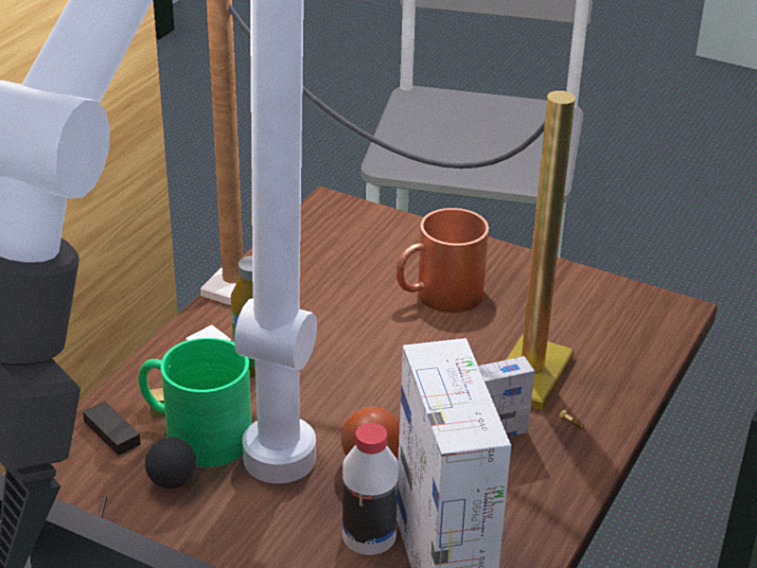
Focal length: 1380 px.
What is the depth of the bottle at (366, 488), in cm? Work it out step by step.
Actual size ~ 5.2 cm
Edges: (343, 488), (396, 488)
Apparent size = 396 - 343 = 53 px
Distance = focal length * actual size / apparent size = 1380 * 5.2 / 53 = 135.4 cm
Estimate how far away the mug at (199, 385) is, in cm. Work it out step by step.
Actual size ~ 13.6 cm
Edges: (178, 345), (237, 458)
Apparent size = sqrt((237 - 178)**2 + (458 - 345)**2) = 127 px
Distance = focal length * actual size / apparent size = 1380 * 13.6 / 127 = 147.8 cm
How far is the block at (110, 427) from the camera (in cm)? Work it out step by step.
Actual size ~ 3.2 cm
Edges: (101, 438), (121, 417)
Apparent size = sqrt((121 - 101)**2 + (438 - 417)**2) = 29 px
Distance = focal length * actual size / apparent size = 1380 * 3.2 / 29 = 152.3 cm
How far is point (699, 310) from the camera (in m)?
1.720
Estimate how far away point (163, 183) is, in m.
2.093
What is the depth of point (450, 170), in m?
2.887
